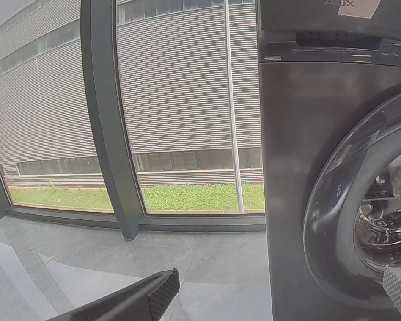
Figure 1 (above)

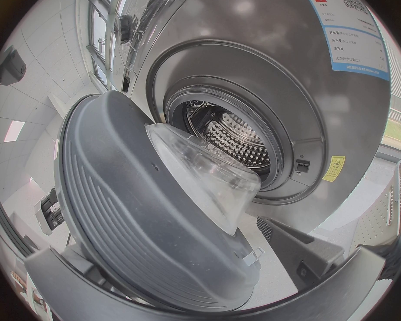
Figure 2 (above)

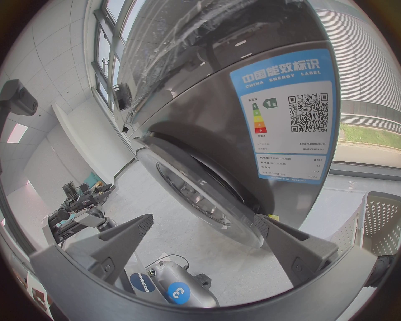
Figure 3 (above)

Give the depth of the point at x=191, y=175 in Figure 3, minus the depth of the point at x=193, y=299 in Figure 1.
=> -23.3in
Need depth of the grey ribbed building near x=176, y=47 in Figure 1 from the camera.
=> Approximately 36.7in
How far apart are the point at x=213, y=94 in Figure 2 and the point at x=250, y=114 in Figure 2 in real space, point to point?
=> Approximately 2.2in
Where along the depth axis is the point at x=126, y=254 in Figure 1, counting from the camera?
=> Approximately 40.9in
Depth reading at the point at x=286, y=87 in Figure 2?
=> Approximately 3.0in
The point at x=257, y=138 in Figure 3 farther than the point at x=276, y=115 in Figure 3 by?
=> Approximately 0.9in
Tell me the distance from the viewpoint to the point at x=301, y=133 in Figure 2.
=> Approximately 4.0in
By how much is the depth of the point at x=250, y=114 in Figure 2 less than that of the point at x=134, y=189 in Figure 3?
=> 61.2in
